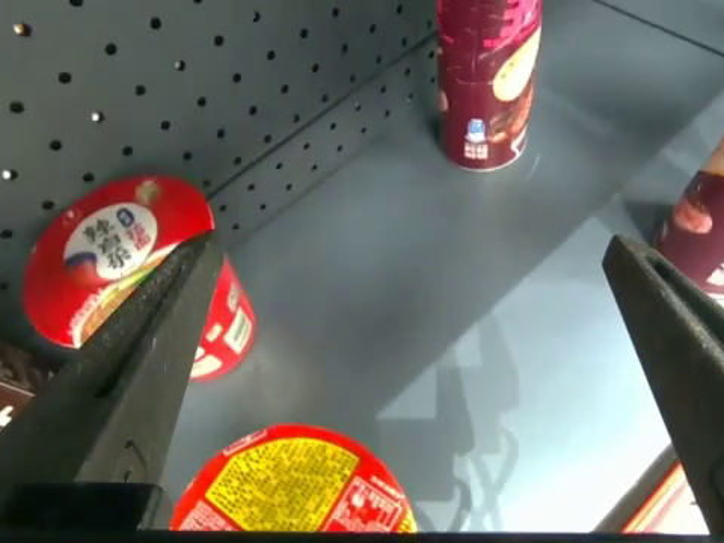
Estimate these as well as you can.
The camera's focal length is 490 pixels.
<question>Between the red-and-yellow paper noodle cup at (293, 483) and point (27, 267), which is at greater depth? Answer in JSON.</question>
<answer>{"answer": "point (27, 267)"}</answer>
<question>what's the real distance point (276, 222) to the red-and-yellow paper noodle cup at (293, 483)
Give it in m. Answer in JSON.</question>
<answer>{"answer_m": 0.228}</answer>
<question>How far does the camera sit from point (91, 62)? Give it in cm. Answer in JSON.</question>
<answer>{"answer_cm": 23.6}</answer>
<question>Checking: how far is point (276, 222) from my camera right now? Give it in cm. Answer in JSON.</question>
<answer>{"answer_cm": 37.7}</answer>
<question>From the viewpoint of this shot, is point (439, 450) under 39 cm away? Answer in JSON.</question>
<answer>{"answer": true}</answer>
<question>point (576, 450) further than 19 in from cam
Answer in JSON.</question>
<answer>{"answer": false}</answer>
